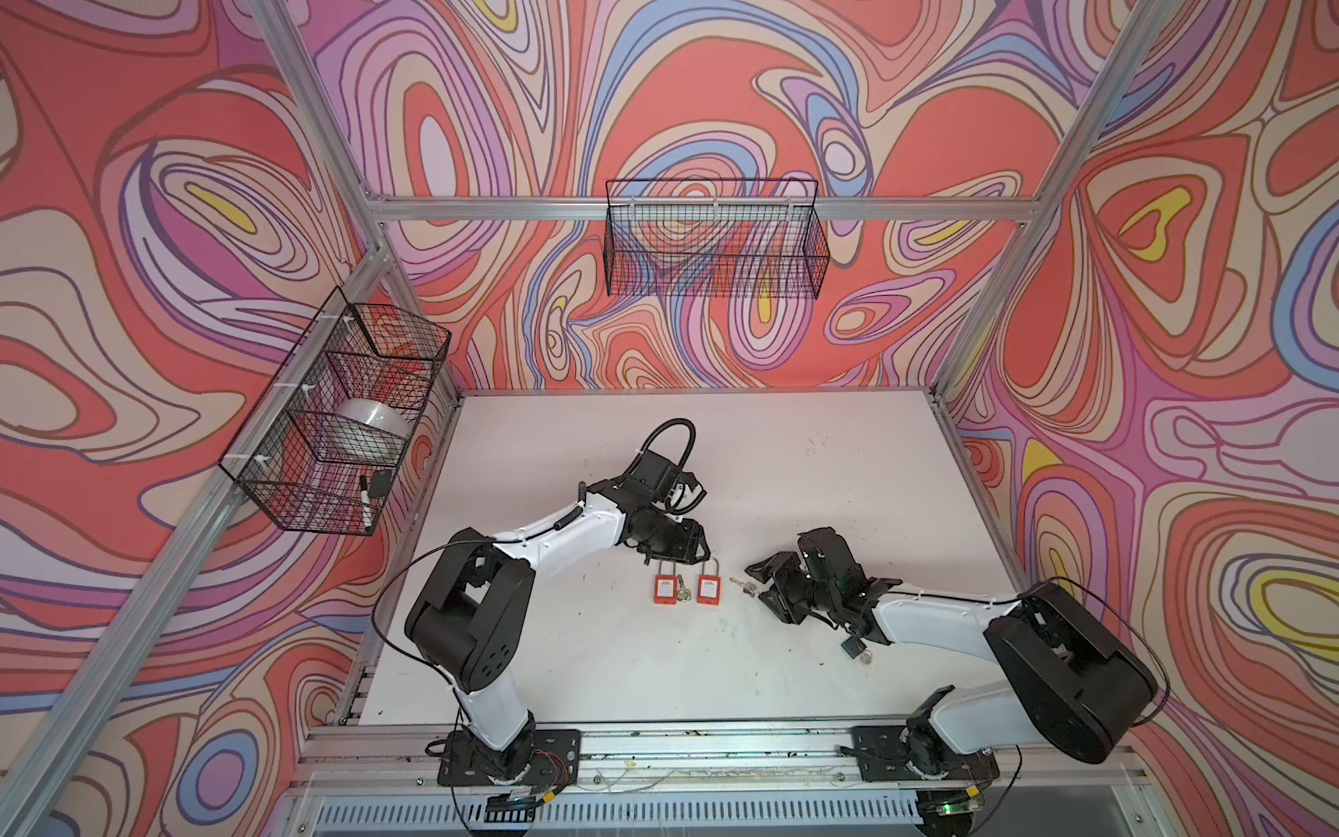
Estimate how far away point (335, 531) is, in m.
0.695
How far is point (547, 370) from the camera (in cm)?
122.7
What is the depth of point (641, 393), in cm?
128.3
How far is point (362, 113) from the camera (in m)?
0.814
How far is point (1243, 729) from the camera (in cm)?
60.6
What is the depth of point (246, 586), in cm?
66.7
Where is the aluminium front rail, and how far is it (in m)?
(374, 759), 0.753 m
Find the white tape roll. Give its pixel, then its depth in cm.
(374, 432), 71.8 cm
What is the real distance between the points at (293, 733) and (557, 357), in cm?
82.0
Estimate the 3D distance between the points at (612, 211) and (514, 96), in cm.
22.3
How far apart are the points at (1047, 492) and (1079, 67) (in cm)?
68.8
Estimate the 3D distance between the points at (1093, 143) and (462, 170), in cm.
105.8
